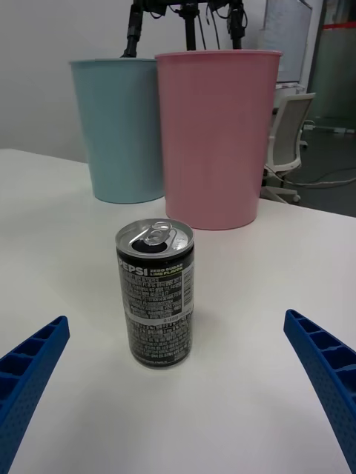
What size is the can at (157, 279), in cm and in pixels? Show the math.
Actual size ≈ 11.1 cm
Endpoints: (153, 218), (163, 366)
Size in the image = √((163 − 153)² + (366 − 218)²) = 148 px
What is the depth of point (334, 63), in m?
5.749
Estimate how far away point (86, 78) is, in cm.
42.4
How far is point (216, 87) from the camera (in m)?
0.328
